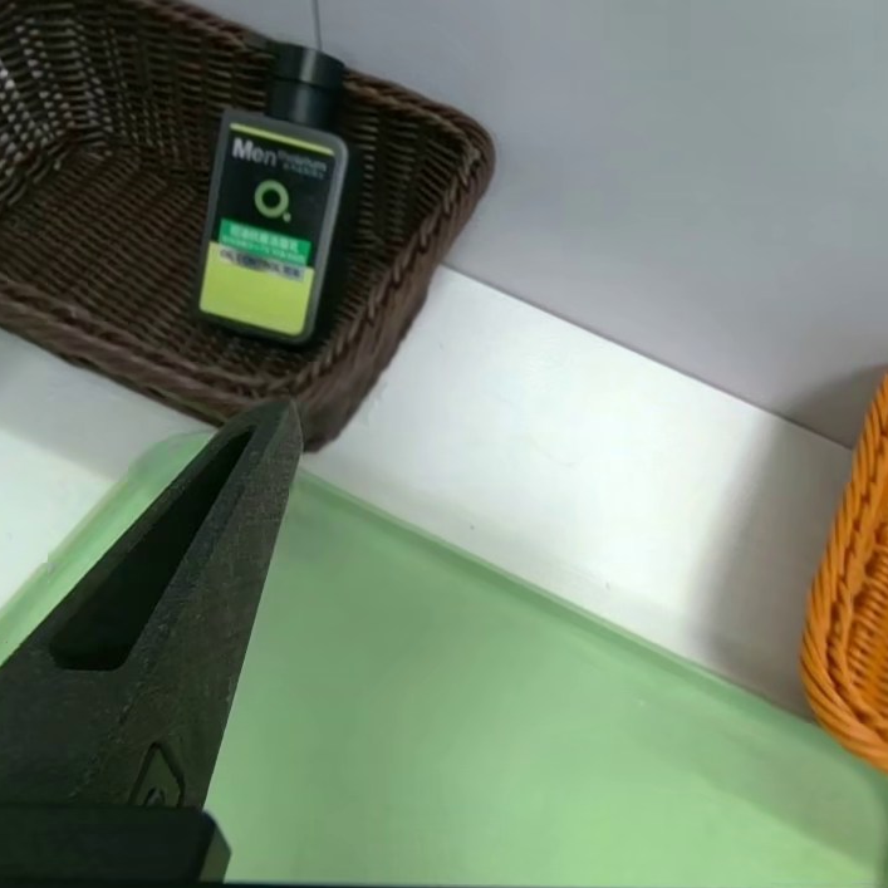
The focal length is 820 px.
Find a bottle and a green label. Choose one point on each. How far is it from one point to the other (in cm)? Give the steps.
Bottle: at (281, 196), depth ≈ 38.3 cm
Green label: at (275, 246), depth ≈ 38.8 cm
Difference across the image ≈ 2.3 cm
Depth difference = 38.8 - 38.3 = 0.5 cm
Total distance = sqrt(difference across the image^2 + depth difference^2) = sqrt(2.3^2 + 0.5^2) = 2.4 cm
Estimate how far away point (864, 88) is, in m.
0.307
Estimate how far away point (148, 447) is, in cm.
40.2
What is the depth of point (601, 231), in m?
0.419
